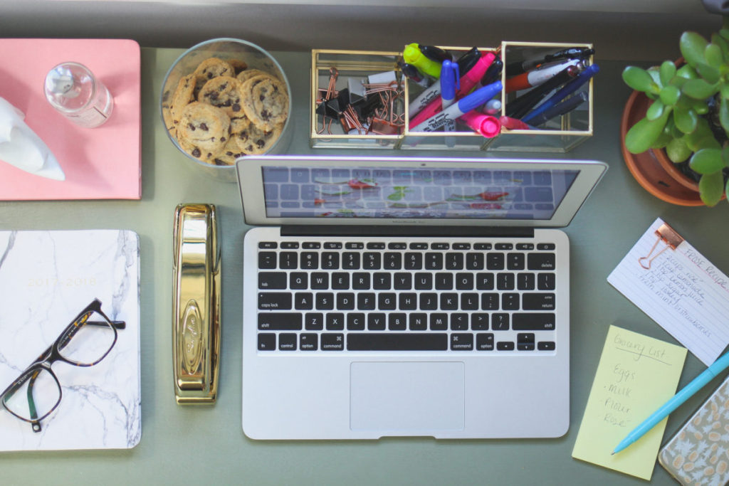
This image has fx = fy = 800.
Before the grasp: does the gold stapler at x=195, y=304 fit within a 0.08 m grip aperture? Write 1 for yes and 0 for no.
1
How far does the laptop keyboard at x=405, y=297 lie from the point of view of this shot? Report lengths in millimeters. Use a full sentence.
The range from the camera to the laptop keyboard at x=405, y=297 is 737 mm.
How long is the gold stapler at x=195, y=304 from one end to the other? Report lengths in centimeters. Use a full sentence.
The longest side of the gold stapler at x=195, y=304 is approximately 17.5 cm.
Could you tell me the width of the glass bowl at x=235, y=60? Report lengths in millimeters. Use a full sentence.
The glass bowl at x=235, y=60 measures 114 mm across.
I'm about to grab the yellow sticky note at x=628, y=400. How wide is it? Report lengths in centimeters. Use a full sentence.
The span of the yellow sticky note at x=628, y=400 from edge to edge is 7.4 cm.
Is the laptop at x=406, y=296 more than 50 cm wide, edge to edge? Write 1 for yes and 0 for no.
0
